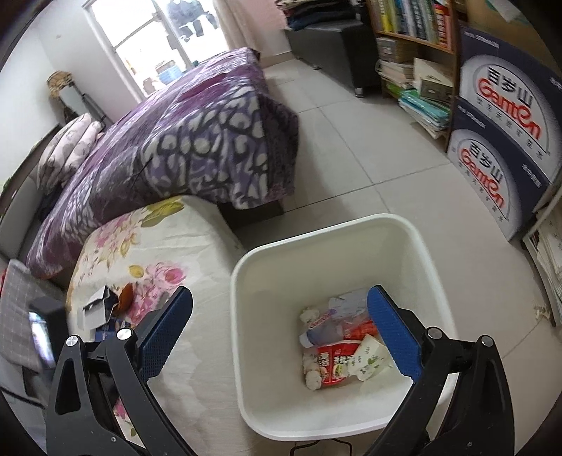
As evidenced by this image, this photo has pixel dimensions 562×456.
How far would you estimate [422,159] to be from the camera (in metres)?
0.580

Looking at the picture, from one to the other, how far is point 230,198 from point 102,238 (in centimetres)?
37.2

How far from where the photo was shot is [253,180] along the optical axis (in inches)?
15.99

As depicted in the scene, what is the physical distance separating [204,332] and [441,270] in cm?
49.5

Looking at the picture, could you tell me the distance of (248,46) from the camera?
1512 mm

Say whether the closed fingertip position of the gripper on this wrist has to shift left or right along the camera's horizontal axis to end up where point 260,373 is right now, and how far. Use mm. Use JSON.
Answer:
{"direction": "left", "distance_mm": 25}

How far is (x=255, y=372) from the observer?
0.204m

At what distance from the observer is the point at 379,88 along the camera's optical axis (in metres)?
0.838

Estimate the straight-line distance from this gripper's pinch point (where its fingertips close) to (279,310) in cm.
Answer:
22.5

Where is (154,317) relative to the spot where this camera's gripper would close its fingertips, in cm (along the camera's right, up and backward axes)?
(-5.6, -0.2, 5.3)

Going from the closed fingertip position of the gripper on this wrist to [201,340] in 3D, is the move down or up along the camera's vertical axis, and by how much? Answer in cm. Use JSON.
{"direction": "down", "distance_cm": 9.5}

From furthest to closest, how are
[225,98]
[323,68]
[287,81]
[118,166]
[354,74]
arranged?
[287,81]
[323,68]
[354,74]
[118,166]
[225,98]

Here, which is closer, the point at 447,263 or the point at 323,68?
the point at 447,263

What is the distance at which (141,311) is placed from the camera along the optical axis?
0.268m

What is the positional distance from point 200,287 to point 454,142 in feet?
2.522

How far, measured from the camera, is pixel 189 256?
314mm

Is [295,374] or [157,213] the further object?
[157,213]

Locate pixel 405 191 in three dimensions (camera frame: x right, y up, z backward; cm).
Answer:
(35.4, 10.8, -54.0)

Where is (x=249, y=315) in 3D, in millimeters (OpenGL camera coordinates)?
(-38, -104, -246)

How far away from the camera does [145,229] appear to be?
368 mm

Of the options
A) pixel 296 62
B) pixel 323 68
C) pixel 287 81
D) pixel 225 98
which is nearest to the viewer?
pixel 225 98

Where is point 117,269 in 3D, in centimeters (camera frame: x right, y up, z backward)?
(-31.7, -7.8, -32.6)

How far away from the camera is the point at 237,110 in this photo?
0.366m

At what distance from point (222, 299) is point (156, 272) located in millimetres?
142

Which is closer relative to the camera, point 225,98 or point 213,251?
point 213,251

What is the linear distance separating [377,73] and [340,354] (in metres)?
1.090

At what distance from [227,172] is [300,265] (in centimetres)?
23.3
